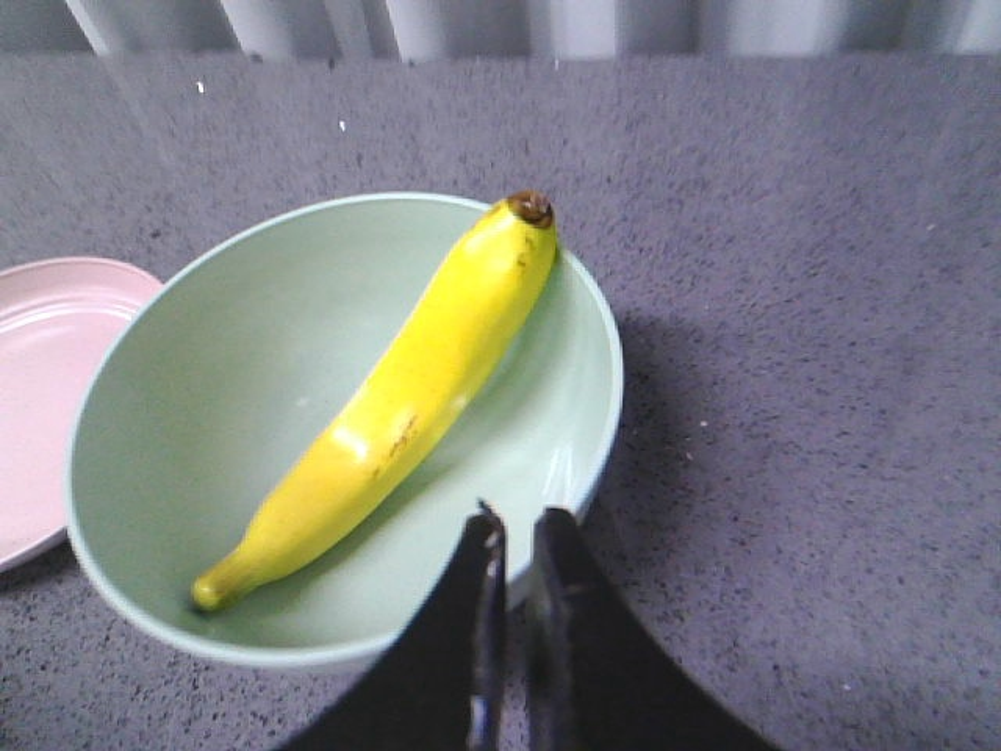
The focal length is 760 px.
The longest side of the banana near (488, 282) is approximately 7.0 in.
The camera sees the pink plate near (68, 309) at a depth of 17.7 in.
A string stretched from the green bowl near (258, 340) to the banana near (488, 282) would measure 4.8 in.
Edge to edge, the banana near (488, 282) spans 1.6 in.
Checking the banana near (488, 282) against the green bowl near (258, 340), the farther from the camera turns out to be the green bowl.
